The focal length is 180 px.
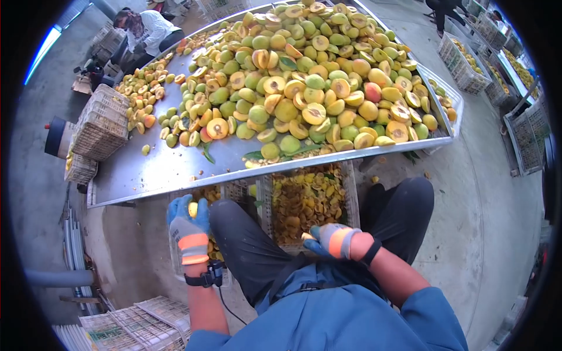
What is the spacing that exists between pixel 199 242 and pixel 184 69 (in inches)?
40.99

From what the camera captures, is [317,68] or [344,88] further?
[317,68]

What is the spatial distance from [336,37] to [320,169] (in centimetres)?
59.6

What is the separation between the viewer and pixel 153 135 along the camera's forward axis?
739 mm

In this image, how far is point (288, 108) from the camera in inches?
19.46

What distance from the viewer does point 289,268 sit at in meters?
0.486

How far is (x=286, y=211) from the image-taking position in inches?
29.60

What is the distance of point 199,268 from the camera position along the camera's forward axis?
1.060 ft

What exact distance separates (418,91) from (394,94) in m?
0.179

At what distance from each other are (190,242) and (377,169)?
0.898 metres

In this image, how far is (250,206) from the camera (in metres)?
0.932

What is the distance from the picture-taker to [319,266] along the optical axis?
425mm

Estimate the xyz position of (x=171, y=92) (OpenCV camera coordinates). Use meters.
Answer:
(-0.634, -0.498, 0.783)

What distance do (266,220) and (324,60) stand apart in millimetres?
660

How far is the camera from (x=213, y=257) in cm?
91.7

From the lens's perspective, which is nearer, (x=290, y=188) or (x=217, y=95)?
(x=217, y=95)

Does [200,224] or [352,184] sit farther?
[352,184]

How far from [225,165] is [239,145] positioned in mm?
83

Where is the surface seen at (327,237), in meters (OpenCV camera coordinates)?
(0.101, 0.131, 0.390)

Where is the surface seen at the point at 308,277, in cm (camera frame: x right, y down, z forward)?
(6.6, 25.4, 41.5)

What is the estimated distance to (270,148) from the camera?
1.742ft

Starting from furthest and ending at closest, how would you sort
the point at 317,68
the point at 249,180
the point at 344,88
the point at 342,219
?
1. the point at 249,180
2. the point at 342,219
3. the point at 317,68
4. the point at 344,88

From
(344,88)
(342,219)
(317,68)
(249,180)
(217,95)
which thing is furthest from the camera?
(249,180)
